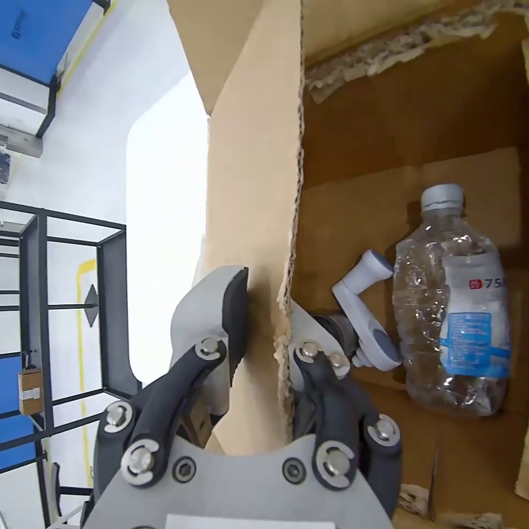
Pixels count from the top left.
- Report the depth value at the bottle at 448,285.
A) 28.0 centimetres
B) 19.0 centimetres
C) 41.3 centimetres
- B
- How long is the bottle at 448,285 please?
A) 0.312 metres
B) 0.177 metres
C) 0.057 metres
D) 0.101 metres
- B
